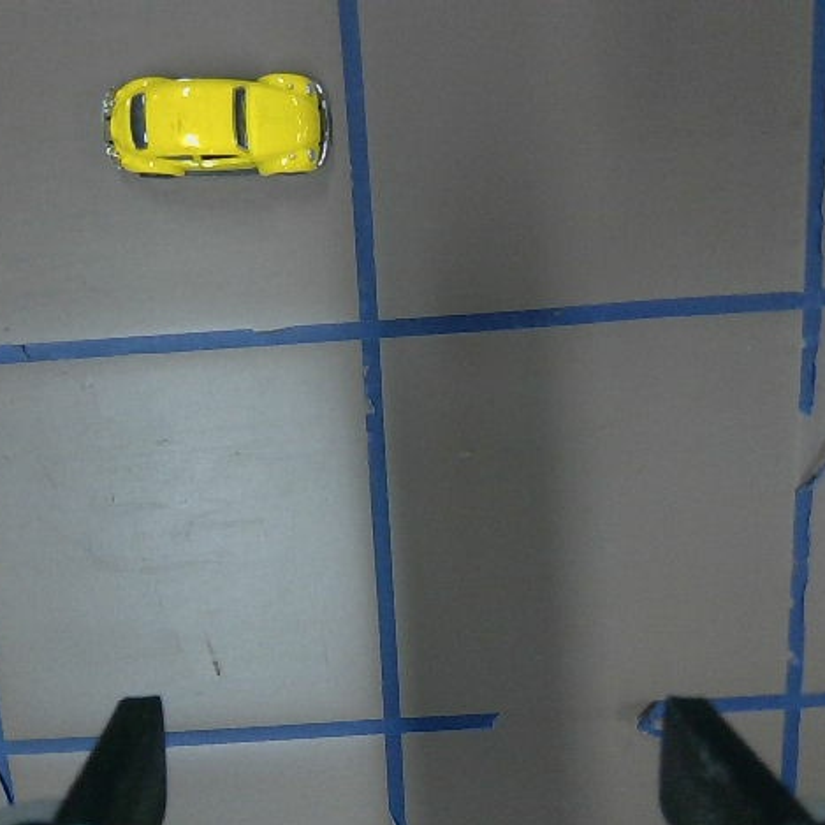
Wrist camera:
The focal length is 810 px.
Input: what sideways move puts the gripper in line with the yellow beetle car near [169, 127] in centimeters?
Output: left by 9.8cm
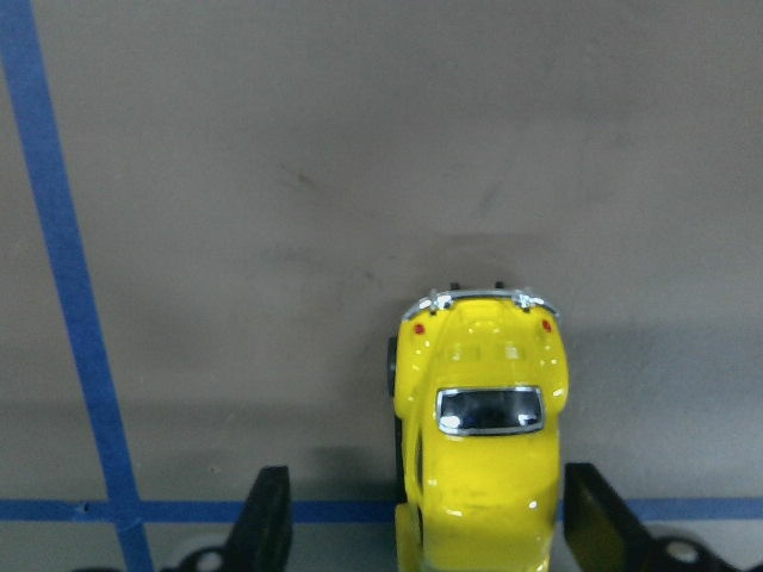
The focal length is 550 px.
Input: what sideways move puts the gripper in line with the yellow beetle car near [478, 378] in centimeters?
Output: right by 1.0cm
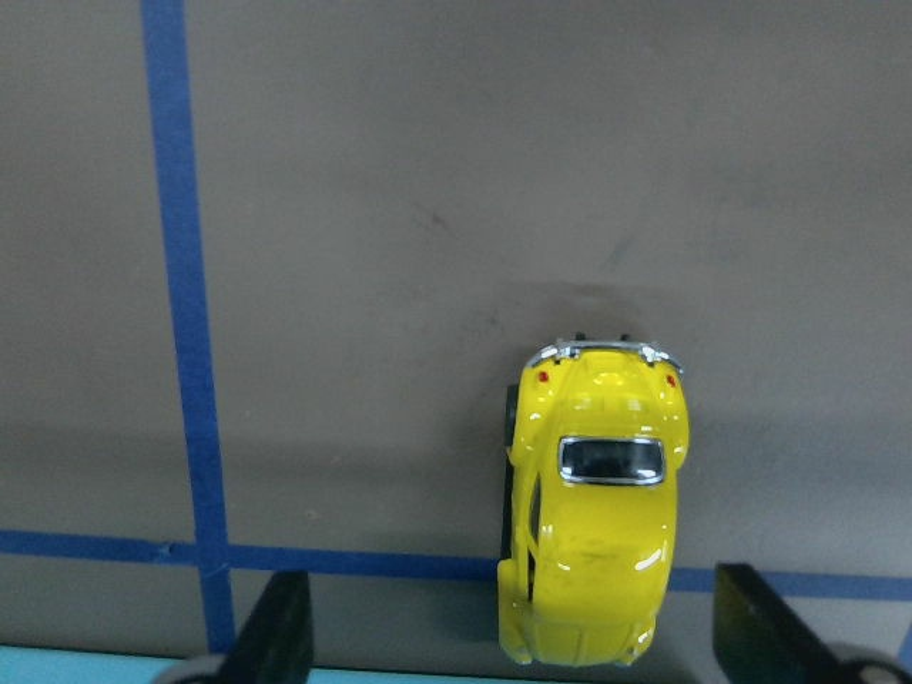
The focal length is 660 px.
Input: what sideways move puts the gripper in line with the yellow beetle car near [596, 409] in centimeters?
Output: right by 2.1cm
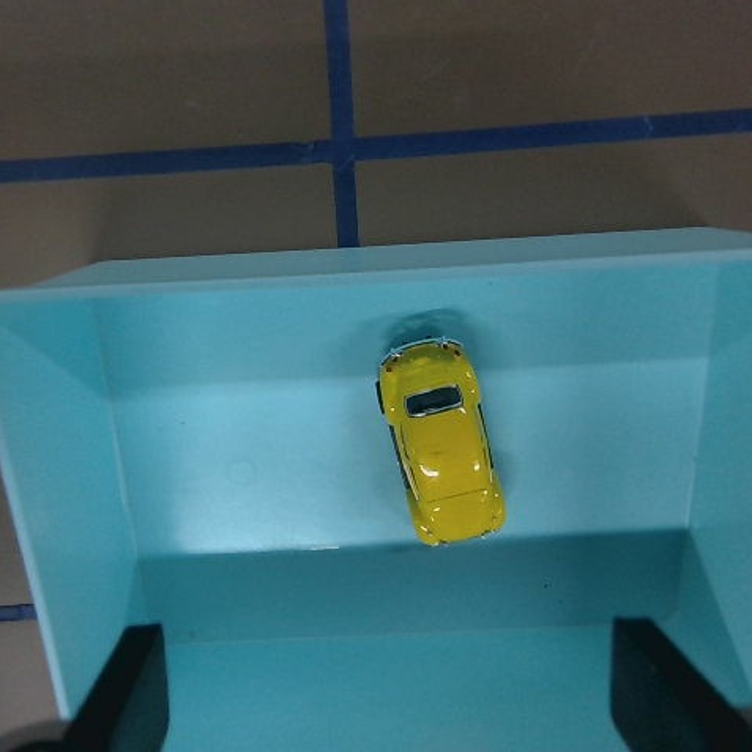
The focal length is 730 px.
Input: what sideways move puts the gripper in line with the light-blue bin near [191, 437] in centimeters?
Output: left by 8.4cm
